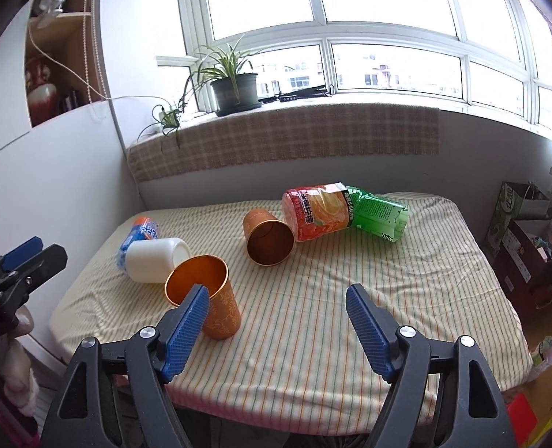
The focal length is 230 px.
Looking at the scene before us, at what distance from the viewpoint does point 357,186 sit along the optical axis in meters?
0.54

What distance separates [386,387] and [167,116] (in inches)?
27.54

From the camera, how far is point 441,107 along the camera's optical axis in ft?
1.28

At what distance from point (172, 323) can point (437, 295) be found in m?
0.29

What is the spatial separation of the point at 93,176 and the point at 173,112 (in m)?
0.31

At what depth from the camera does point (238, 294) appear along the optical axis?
29.2 cm

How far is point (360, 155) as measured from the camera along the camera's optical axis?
0.50 metres

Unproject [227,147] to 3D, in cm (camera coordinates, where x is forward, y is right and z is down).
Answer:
(55.0, -12.5, -19.8)

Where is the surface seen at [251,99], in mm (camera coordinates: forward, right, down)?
(585, -71, -365)

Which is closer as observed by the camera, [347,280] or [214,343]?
[214,343]

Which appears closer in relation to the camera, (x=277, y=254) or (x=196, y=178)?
(x=277, y=254)

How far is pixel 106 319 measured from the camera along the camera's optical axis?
0.27 metres

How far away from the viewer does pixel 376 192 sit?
21.13 inches

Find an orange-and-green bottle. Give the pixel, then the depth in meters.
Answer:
[340,211], 0.325 meters

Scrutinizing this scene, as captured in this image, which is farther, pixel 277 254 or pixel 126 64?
pixel 126 64

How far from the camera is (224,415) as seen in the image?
6.51 inches

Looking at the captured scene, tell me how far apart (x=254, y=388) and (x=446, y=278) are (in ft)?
0.89

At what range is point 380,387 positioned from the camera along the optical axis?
152 mm
